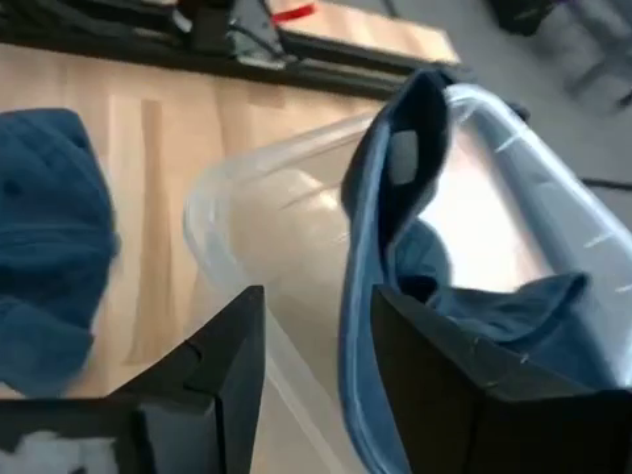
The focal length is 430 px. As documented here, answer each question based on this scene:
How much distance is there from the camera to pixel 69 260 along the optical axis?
253mm

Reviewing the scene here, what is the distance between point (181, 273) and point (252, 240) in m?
0.066

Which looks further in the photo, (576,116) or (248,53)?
(576,116)

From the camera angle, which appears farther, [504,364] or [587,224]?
[587,224]

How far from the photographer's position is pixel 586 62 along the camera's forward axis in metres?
2.952

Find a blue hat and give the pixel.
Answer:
[420,225]

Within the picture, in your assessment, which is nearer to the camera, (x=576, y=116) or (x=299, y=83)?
(x=299, y=83)

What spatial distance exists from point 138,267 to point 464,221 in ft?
1.095

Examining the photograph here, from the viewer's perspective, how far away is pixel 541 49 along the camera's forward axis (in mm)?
3052

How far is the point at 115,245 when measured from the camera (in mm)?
279

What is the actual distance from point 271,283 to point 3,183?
7.49 inches

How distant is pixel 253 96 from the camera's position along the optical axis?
0.434 meters

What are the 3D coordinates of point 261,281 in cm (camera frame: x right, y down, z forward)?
(-4.3, 3.4, 33.3)

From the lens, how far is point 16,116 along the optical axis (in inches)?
9.91

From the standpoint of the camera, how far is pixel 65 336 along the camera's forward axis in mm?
230

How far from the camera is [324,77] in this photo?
0.468m

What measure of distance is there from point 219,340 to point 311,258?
293 millimetres

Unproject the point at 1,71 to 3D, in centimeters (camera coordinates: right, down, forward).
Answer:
(-26.0, -13.7, 33.2)
